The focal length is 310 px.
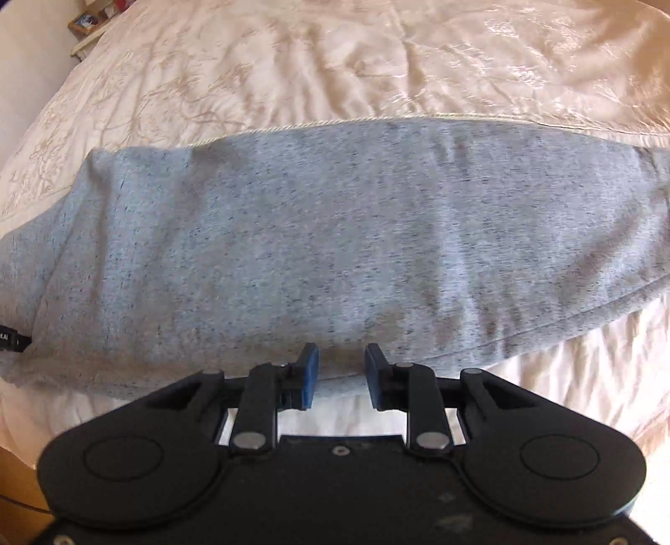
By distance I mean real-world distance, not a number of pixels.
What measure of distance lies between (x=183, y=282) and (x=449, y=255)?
159mm

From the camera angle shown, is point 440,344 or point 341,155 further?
point 341,155

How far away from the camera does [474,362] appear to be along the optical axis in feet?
0.482

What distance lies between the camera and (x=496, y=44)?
25.9 cm

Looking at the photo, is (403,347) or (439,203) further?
(439,203)

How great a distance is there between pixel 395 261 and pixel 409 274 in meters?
0.010

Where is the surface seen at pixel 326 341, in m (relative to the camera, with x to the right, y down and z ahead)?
(-0.007, 0.034, 0.156)

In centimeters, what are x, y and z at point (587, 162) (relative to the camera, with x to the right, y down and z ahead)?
(20.7, -9.4, 18.7)

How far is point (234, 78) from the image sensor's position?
26.9 cm

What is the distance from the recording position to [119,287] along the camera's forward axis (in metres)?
0.181

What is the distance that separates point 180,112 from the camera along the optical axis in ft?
0.864

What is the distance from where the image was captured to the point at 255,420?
6.3 cm

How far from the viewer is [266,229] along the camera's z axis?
0.184 metres

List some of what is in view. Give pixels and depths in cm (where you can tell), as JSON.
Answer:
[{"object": "small wooden shelf", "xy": [86, 42]}, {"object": "black tag", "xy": [13, 338]}, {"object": "embroidered bedspread", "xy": [335, 63], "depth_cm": 25.6}, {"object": "pants", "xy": [318, 243], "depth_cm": 17.7}]

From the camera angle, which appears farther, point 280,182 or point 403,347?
point 280,182

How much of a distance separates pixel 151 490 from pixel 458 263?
0.167 m

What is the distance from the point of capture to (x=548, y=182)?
0.599ft

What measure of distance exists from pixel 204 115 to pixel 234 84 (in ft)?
0.156
